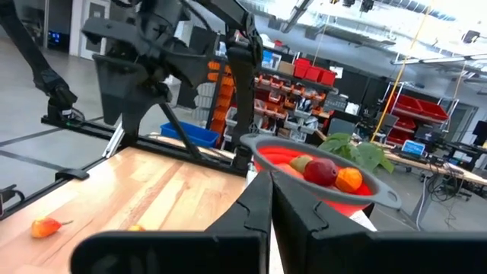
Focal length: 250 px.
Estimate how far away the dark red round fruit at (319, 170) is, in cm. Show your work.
Real span ~ 4.4 cm
Edge pixels: (306, 166), (336, 176)
Span in the image = sqrt((336 - 306)**2 + (176 - 166)**2) = 32 px
Distance from the camera = focal length * real span / span in the image = 250 * 4.4 / 32 = 34.4 cm
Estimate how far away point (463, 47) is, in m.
4.400
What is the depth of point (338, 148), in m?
0.667
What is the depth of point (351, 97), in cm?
519.4
